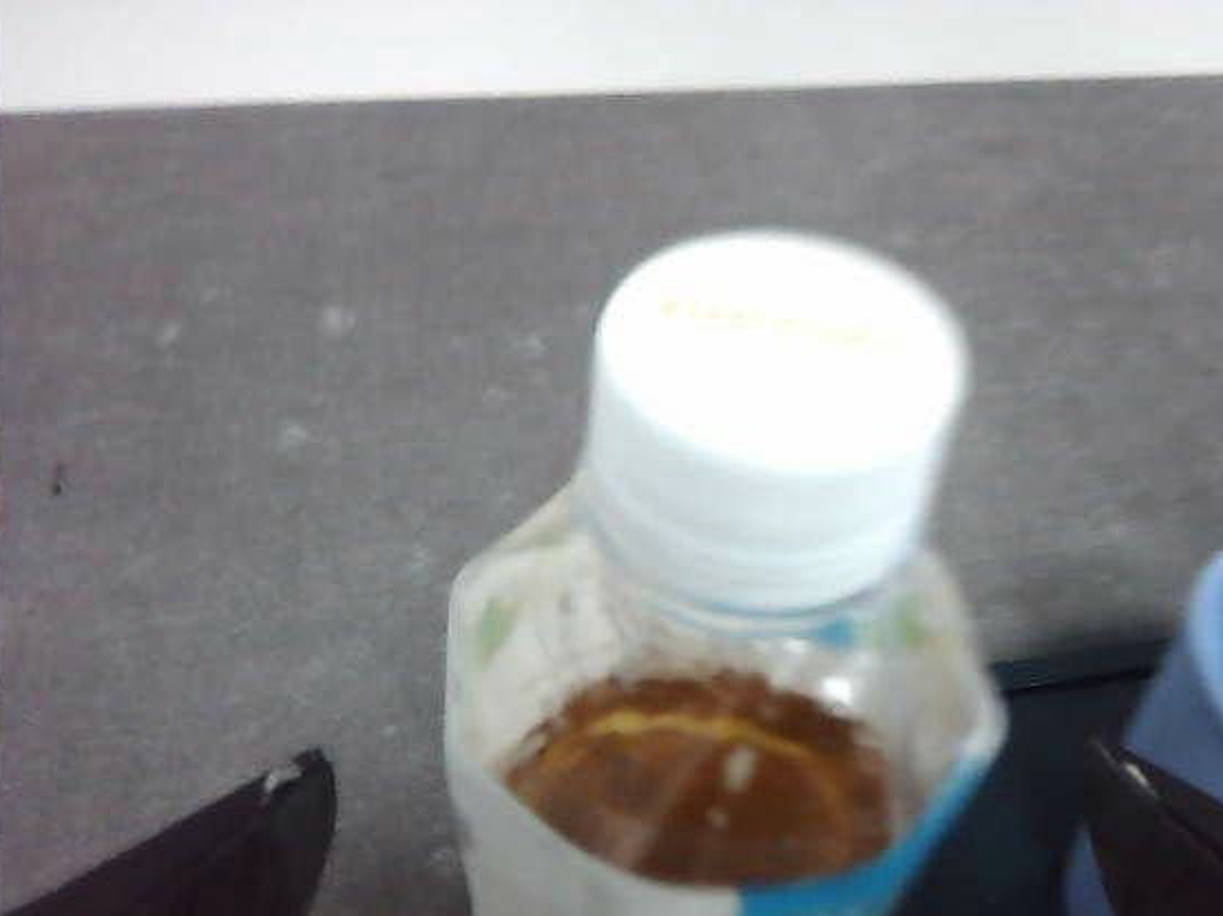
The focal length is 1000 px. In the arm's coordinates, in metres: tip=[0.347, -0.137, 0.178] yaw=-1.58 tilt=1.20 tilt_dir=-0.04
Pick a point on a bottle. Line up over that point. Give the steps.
Bottle: at (717, 733)
Spot straight below the gripper: (719, 773)
Offset right in the image ~ 0.000 m
Offset up in the image ~ 0.002 m
Image right, in the arm's axes = (cos(yaw), sin(yaw)) = (cos(-1.58), sin(-1.58)) = (-0.009, -1.000)
Image up, in the arm's axes = (-sin(yaw), cos(yaw)) = (1.000, -0.009)
Move = offset right * image right + offset up * image up = 0.000 * (-0.009, -1.000) + 0.002 * (1.000, -0.009) = (0.002, 0.000) m
Goal = tip + move = (0.347, -0.137) + (0.002, 0.000) = (0.349, -0.137) m
Distance to move = sqrt(0.002**2 + 0.000**2) = 0.002 m
Lined up to begin with (within 0.02 m)? 0.002 < 0.02, so yes
